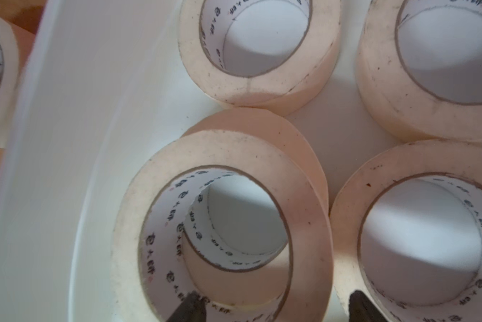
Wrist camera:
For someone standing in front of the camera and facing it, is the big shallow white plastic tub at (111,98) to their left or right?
right
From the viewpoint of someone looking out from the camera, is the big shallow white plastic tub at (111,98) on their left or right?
left
